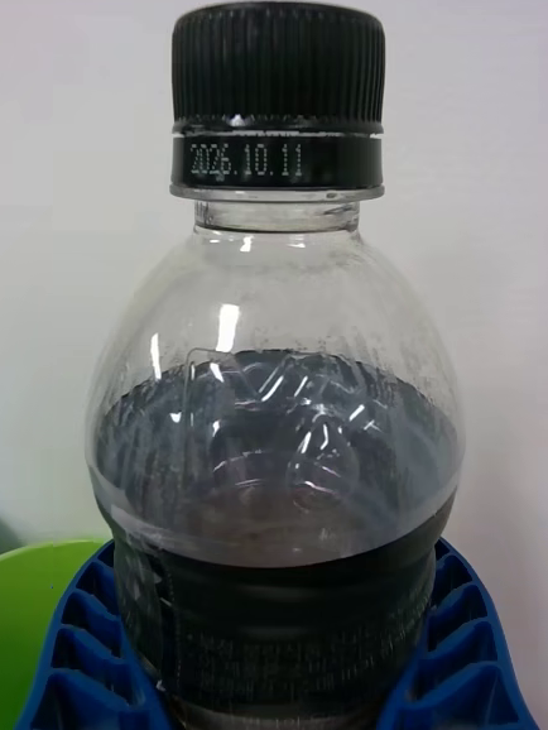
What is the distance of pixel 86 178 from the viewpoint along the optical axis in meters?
0.249

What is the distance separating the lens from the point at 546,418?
251 millimetres

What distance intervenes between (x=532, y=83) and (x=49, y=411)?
12.46 inches

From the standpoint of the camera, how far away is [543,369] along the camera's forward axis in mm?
242

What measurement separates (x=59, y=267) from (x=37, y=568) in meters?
0.208

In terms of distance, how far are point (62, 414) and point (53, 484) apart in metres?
0.064

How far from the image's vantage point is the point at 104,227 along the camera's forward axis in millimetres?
255

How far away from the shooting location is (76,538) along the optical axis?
341 mm

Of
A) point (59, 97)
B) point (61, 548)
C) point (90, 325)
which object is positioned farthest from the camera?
point (61, 548)

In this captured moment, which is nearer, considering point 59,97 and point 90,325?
point 59,97

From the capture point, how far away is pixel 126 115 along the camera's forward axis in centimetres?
23.2

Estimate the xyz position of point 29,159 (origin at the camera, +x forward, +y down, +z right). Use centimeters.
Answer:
(25.9, -10.8, -12.8)

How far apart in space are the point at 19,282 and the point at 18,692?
11.45 inches

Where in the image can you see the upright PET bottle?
(277, 442)

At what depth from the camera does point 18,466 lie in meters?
0.360

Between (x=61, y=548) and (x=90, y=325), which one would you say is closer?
(x=90, y=325)

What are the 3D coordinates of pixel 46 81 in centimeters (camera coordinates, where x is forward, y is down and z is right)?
(24.1, -13.9, -11.2)

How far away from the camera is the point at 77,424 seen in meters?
0.317
